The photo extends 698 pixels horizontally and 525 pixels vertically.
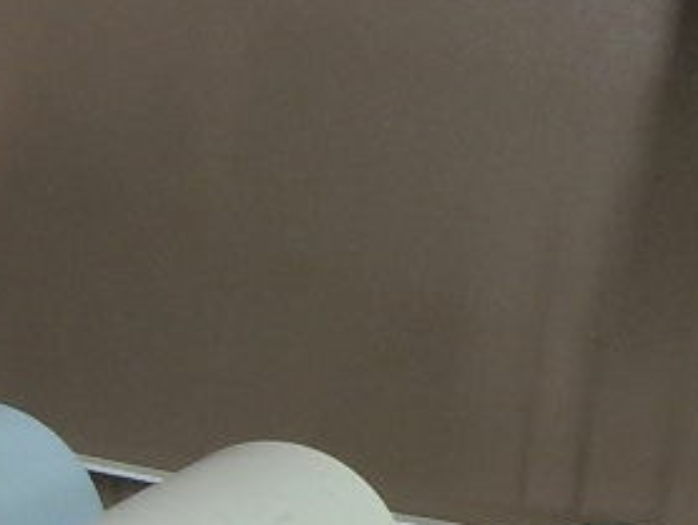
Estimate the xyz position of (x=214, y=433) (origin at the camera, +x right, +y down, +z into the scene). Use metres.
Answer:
(-0.042, 0.054, 0.384)

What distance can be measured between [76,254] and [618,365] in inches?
7.03

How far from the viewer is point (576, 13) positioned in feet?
1.23

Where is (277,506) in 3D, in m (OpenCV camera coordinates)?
(-0.015, 0.051, 0.253)

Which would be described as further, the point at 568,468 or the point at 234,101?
the point at 234,101

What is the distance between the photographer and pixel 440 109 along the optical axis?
379 millimetres

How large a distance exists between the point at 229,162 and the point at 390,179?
5.3 centimetres

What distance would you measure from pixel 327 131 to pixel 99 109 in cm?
7.5

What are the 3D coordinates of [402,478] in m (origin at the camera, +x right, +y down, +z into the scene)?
(0.017, 0.068, 0.374)

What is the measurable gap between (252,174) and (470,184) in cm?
7.1

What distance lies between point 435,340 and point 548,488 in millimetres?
59

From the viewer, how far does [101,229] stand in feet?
1.29

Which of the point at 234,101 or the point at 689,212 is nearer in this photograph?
the point at 689,212

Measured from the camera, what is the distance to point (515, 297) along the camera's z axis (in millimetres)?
371

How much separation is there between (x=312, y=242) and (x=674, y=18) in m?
0.14

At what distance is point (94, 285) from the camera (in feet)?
1.29

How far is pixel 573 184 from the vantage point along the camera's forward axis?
370 millimetres

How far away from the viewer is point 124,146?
394mm

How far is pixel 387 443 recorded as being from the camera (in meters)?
0.38

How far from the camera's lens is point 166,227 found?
0.39m
